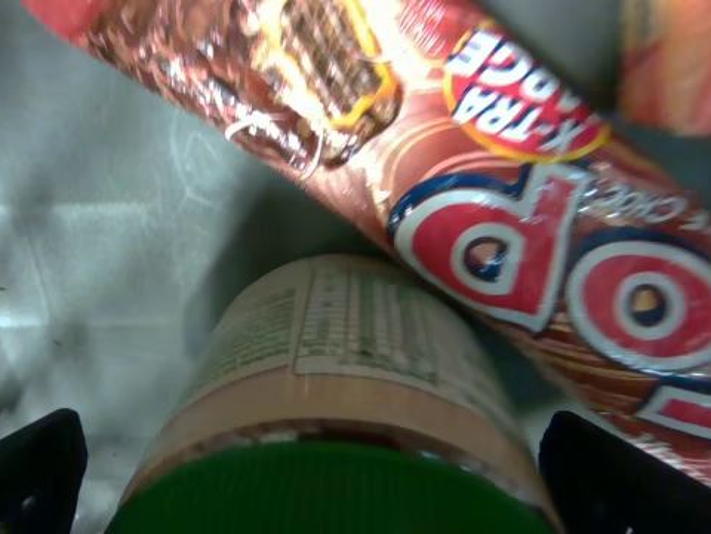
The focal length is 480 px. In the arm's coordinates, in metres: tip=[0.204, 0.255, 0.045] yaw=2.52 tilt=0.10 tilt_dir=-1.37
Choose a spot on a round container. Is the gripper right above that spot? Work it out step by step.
Round container: at (342, 429)
Where the gripper would land: (314, 350)
Gap right in the picture ≈ 0.007 m
Gap up in the picture ≈ 0.028 m (as if seen from straight overhead; perspective puts the point's pixel below the landing spot)
Picture right, in the arm's axes = (cos(yaw), sin(yaw)) = (cos(2.52), sin(2.52)) = (-0.813, 0.582)
Picture up, in the arm's axes = (-sin(yaw), cos(yaw)) = (-0.582, -0.813)
Move = gap right × picture right + gap up × picture up = 0.007 × (-0.813, 0.582) + 0.028 × (-0.582, -0.813) = (-0.022, -0.019) m
Target = tip + move = (0.204, 0.255) + (-0.022, -0.019) = (0.182, 0.236) m
Distance to move = √((-0.022)² + (-0.019)²) = 0.029 m
Lined up (within 0.02 m)? 0.029 ≥ 0.02, so no
